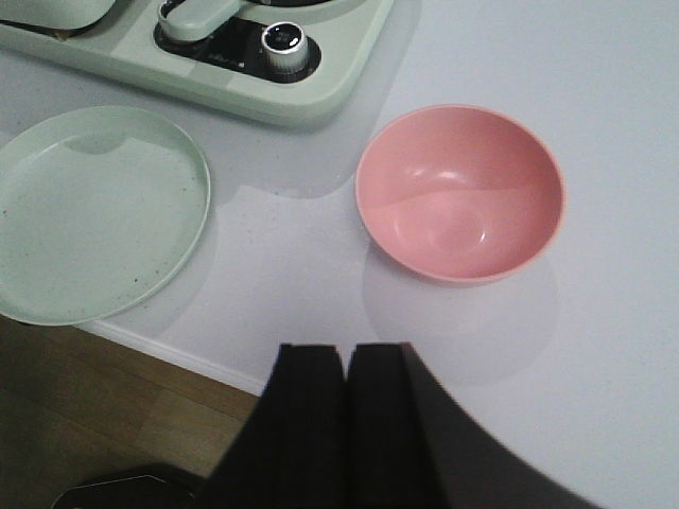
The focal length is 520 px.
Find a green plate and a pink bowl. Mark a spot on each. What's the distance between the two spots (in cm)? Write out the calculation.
Green plate: at (104, 185), depth: about 41.7 cm
Pink bowl: at (460, 196), depth: about 39.0 cm
Offset in the image plane: about 27.7 cm
Depth offset = 41.7 - 39.0 = 2.7 cm
Total distance = sqrt(offset in the image plane^2 + depth offset^2) = sqrt(27.7^2 + 2.7^2) = 27.8 cm
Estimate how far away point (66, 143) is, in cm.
43.5
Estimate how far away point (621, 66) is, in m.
0.458
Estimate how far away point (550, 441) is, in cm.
32.9
